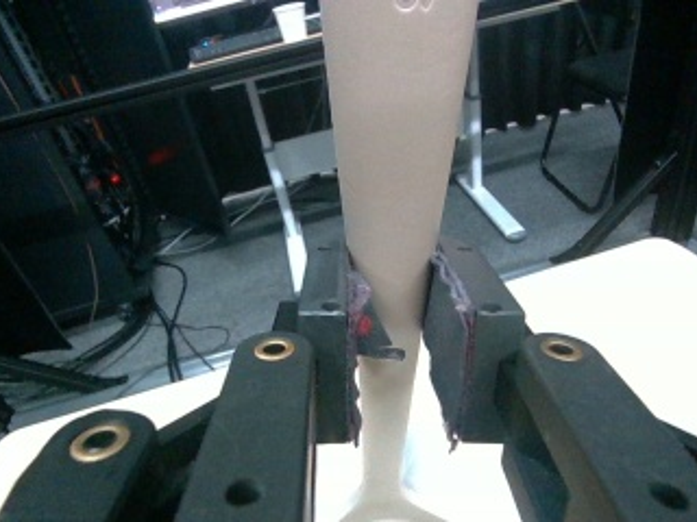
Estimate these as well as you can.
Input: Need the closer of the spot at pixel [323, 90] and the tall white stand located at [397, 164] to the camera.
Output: tall white stand located at [397, 164]
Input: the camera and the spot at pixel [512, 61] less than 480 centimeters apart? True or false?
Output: True
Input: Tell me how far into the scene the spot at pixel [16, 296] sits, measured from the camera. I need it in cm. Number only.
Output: 125.9
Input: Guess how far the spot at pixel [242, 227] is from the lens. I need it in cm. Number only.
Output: 195.7
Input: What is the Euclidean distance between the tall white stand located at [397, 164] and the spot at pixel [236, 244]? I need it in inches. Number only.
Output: 72.4
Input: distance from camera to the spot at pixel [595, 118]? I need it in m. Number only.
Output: 2.386
